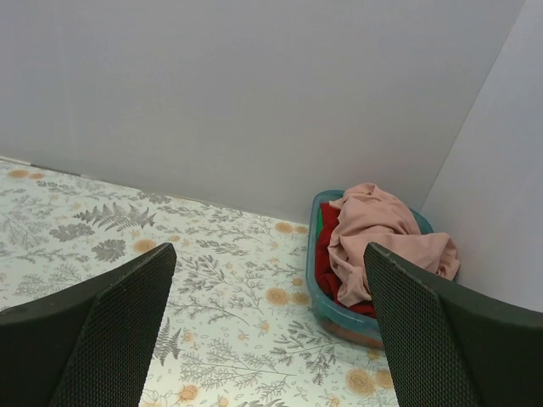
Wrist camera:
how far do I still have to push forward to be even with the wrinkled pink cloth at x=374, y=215 26.5 centimeters
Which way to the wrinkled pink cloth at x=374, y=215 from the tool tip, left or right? right
